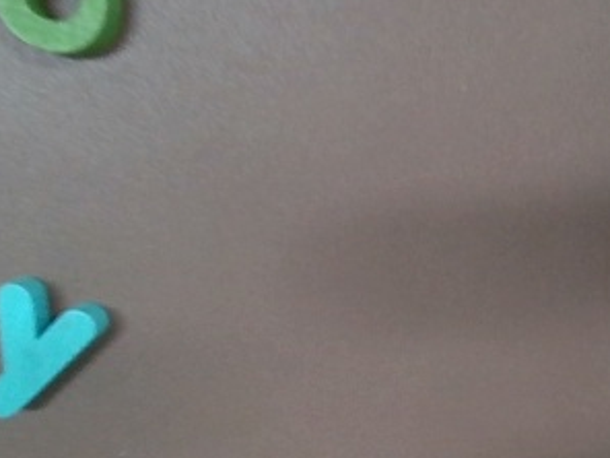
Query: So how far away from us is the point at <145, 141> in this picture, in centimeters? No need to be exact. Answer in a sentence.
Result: From the lens, the point at <145, 141> is about 19 cm away.
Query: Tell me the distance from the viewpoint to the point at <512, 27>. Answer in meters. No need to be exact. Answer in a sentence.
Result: Measured from the camera, the point at <512, 27> is 0.17 m away.
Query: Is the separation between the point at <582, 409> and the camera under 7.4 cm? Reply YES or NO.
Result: NO
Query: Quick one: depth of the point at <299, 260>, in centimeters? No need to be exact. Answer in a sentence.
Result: The depth of the point at <299, 260> is 19 cm.
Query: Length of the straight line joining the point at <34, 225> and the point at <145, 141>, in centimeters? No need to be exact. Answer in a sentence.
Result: The 3D distance between the point at <34, 225> and the point at <145, 141> comes to 3 cm.
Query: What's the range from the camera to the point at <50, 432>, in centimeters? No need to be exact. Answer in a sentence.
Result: The point at <50, 432> appears at a camera distance of 20 cm.
